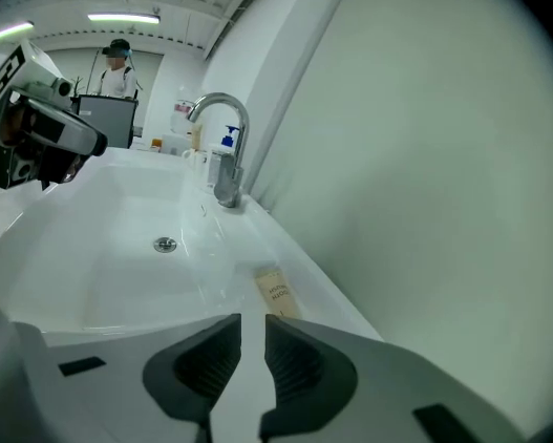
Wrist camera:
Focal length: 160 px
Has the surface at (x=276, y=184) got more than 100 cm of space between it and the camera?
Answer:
No.
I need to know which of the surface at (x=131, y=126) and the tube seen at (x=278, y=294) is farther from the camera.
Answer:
The surface at (x=131, y=126).
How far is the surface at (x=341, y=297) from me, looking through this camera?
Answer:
22.5 cm.
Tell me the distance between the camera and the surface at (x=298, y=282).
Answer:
25.8 cm.
